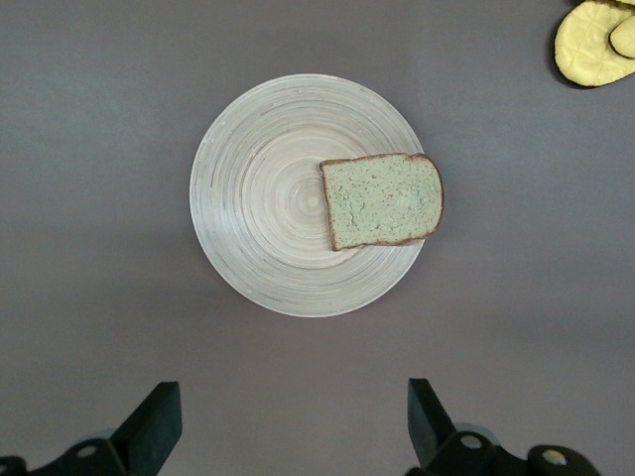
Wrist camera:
From the camera's view, which side of the crust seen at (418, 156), right or left, is nearer to the gripper?
Left.
Seen from the wrist camera, should the robot steer its gripper right or left to retreat from the crust?
Left.
